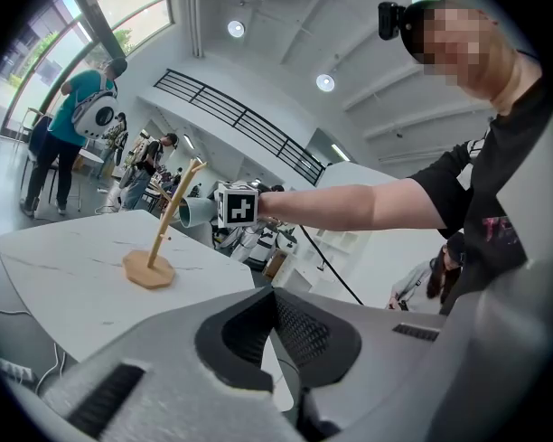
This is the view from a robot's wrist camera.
- Point to a tree. If something is missing from the image, reply 'missing'.
- (149,272)
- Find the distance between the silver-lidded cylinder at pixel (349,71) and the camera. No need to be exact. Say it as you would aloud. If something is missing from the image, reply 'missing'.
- missing
- How much distance separates the camera from the surface at (285,274)? No need to be exact. Say it as you would aloud.
- Two hundred fifty-four centimetres
